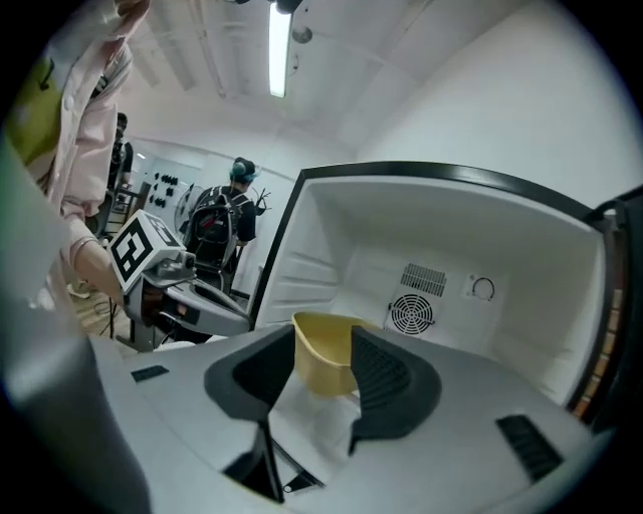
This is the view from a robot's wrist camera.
* **nearer of point (274, 198) and the round white fan grille seen at (412, 313):** The round white fan grille seen at (412, 313).
* **measured depth of point (403, 175):** 13.5 cm.
* **depth at point (386, 231):** 28.9 cm.
